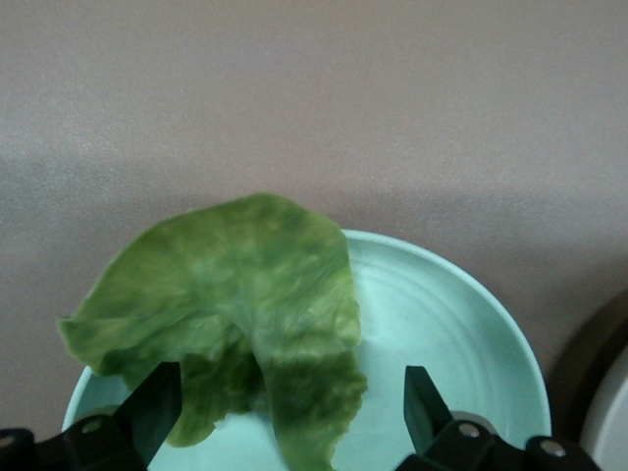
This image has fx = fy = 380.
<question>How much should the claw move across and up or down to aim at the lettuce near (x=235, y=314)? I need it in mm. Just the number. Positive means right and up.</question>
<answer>[-21, +35]</answer>
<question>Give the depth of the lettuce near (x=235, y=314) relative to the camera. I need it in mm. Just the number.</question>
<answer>146</answer>
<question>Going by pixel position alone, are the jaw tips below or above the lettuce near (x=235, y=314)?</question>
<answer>below</answer>
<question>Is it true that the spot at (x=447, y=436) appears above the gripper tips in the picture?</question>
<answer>no</answer>
